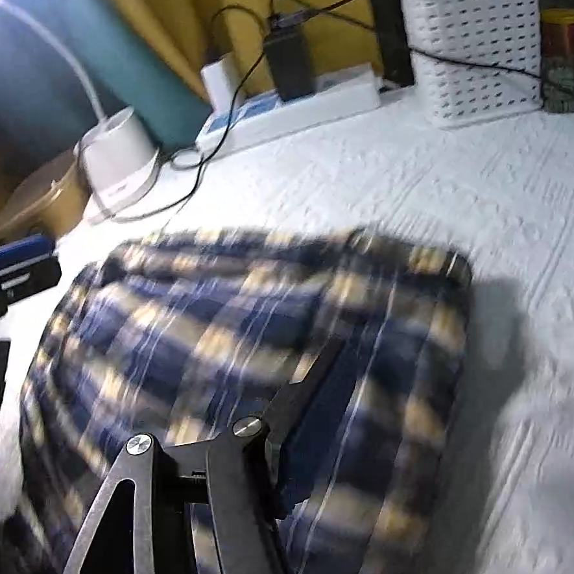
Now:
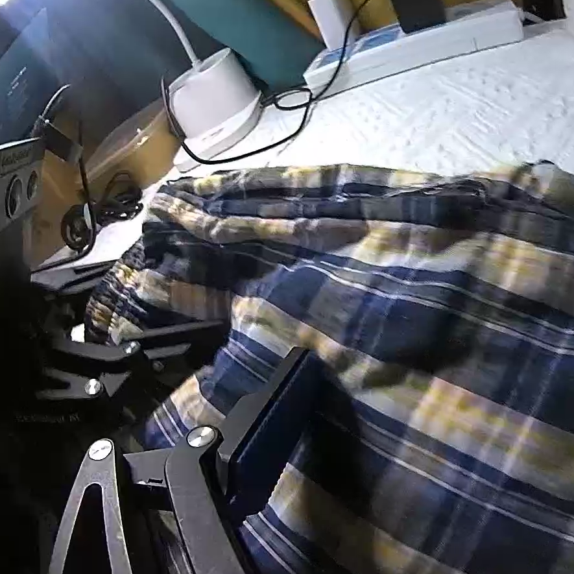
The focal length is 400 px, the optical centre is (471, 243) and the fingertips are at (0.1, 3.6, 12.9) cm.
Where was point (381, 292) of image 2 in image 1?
[262, 310]
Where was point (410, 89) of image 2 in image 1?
[284, 155]
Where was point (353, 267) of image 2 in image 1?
[243, 294]
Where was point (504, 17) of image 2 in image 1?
[363, 89]
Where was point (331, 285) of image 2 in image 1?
[228, 306]
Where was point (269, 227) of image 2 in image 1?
[180, 267]
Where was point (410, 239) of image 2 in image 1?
[281, 274]
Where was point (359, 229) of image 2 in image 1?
[246, 268]
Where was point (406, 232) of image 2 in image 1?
[279, 271]
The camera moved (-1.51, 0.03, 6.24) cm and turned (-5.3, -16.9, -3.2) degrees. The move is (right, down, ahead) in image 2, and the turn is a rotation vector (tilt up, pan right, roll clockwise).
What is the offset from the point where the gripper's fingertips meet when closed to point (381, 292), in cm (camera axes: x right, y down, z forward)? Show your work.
Same point in image 1: (262, 310)
Lens distortion: too large to triangulate
Depth by eye ≈ 11.3 cm
Right of the camera = (x − centre x) × depth ÷ focal length = (381 − 471) × 11.3 ÷ 400 = -2.5 cm
Down from the camera = (y − centre y) × depth ÷ focal length = (292 − 243) × 11.3 ÷ 400 = 1.4 cm
Offset = (right, down, depth) − fingertips = (-2.5, 1.4, 11.3) − (0.1, 3.6, 12.9) = (-2.6, -2.2, -1.6) cm
Would the fingertips close on that exact spot? no
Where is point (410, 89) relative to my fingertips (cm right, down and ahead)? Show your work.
Same point in image 1: (284, 155)
Lens distortion: large, but it has little effect on this depth
With the camera's turn undone = (284, 155) rotated by (5.3, 16.9, 3.2) degrees = (417, 118)
Disparity in y = 118 − 89 = 29 px
Pixels from centre = 118 − 243 = -125 px
Depth = (focal length × move down − pixels from centre × move ahead) ÷ disparity = (400 × 0.03 − (-125) × 6.24) ÷ 29 = (12 − (-780)) ÷ 29 = 792 ÷ 29 = 27.3 cm
Right of the camera ≈ -4.4 cm
Down from the camera ≈ -11.2 cm
Offset = (right, down, depth) − fingertips = (-4.4, -11.2, 27.3) − (0.1, 3.6, 12.9) = (-4.5, -14.8, 14.4) cm
Would the fingertips close on that exact spot? no
